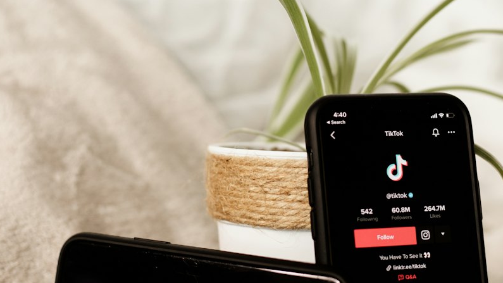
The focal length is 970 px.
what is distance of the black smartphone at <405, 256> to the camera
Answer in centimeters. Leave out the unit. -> 40.3
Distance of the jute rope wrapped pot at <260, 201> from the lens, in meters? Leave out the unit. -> 0.432
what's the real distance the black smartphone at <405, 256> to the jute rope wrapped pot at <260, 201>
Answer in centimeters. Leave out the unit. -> 7.1
